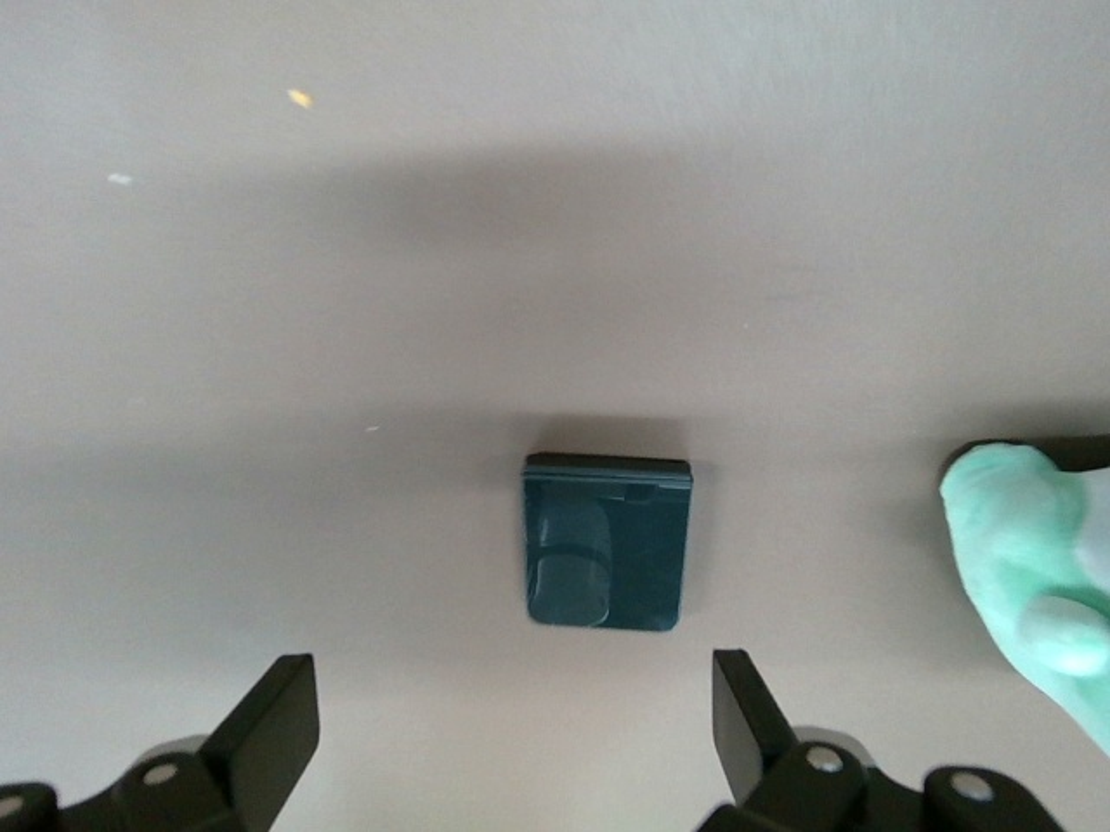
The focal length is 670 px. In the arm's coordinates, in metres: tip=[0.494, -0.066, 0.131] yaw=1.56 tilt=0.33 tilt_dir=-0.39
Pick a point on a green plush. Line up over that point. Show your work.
Green plush: pixel (1027, 520)
Going straight down, the gripper lands at: (568, 431)
Gap right in the image ≈ 0.160 m
Gap up in the image ≈ -0.003 m
Image right, in the arm's axes = (cos(yaw), sin(yaw)) = (cos(1.56), sin(1.56)) = (0.011, 1.000)
Image up, in the arm's axes = (-sin(yaw), cos(yaw)) = (-1.000, 0.011)
Move = gap right · image right + gap up · image up = 0.160 · (0.011, 1.000) + (-0.003) · (-1.000, 0.011) = (0.005, 0.160) m
Target = tip + move = (0.494, -0.066) + (0.005, 0.160) = (0.499, 0.094) m
Length of the move = √(0.005² + 0.160²) = 0.160 m
Lined up already (within 0.02 m)? 0.160 ≥ 0.02, so no
